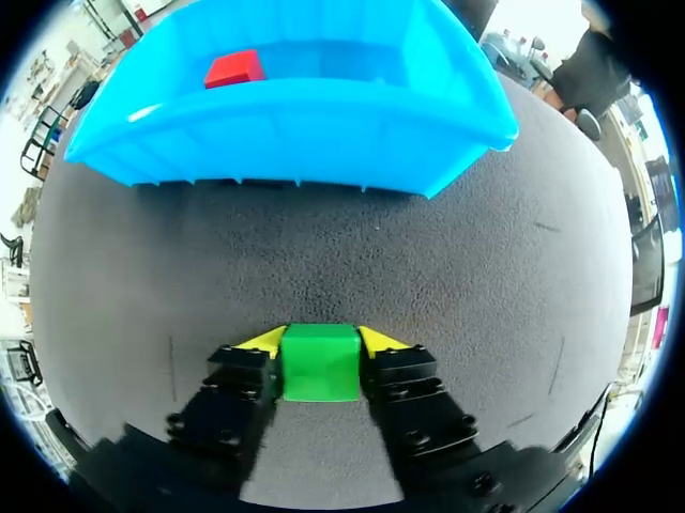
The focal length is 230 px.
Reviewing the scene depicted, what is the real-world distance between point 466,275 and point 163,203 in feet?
0.640

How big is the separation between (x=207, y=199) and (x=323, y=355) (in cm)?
10.9

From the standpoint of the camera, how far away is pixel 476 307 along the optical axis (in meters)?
0.108

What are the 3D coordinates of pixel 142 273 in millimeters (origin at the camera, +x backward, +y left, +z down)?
(-114, 127, 16)

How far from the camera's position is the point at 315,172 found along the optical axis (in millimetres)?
104

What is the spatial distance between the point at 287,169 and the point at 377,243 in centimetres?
5.8

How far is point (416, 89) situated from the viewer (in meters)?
0.120

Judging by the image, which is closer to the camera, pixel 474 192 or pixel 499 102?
pixel 499 102

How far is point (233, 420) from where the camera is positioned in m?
0.048

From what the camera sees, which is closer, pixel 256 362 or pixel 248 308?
pixel 256 362

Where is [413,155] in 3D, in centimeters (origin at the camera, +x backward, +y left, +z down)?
(-7.7, -3.2, -3.6)

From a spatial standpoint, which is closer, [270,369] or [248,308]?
[270,369]

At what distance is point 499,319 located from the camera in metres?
0.107

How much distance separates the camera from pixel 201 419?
1.78 inches

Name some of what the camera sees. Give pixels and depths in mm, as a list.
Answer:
- blue box [288, 138]: 75 mm
- red cube [233, 68]: 97 mm
- green cube [319, 360]: 81 mm

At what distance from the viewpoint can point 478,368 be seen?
0.103 metres

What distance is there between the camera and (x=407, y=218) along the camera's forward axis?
11.6cm

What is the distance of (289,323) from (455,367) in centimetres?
9.8
